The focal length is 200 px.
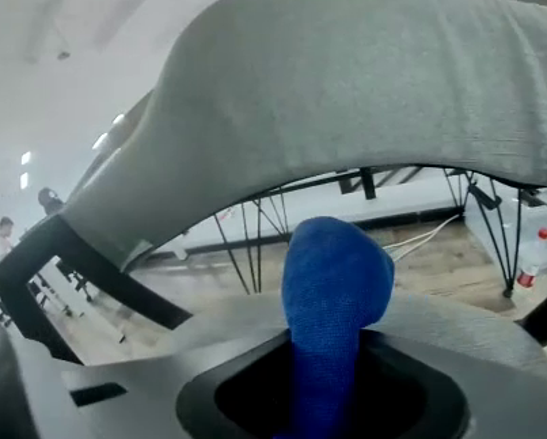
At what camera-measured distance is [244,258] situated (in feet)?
3.801

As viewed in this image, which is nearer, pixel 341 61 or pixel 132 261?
pixel 341 61

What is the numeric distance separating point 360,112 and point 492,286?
70.6cm

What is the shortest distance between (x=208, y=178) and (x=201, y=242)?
1262 millimetres

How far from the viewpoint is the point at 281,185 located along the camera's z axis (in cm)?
26.0

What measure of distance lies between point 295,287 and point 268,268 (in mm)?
926

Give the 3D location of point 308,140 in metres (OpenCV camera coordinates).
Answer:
(0.036, -0.086, 0.215)

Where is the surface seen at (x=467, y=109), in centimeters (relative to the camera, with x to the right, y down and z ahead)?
(13.3, -8.3, 9.6)

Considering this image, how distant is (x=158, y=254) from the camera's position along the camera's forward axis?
68.40 inches

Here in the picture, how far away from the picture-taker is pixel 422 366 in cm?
4.8

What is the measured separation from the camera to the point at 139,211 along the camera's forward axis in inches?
9.69

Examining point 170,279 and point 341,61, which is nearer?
point 341,61

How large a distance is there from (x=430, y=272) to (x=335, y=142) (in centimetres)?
65.7

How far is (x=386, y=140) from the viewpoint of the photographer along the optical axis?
165 mm

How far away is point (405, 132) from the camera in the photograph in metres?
0.147

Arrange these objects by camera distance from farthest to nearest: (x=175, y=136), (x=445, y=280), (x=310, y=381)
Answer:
(x=445, y=280), (x=175, y=136), (x=310, y=381)

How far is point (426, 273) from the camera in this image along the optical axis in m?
0.568

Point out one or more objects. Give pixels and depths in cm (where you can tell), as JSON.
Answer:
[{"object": "cloth", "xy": [334, 276], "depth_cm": 9.5}, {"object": "small bottle", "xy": [543, 238]}, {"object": "seat", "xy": [463, 332], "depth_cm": 9.6}]
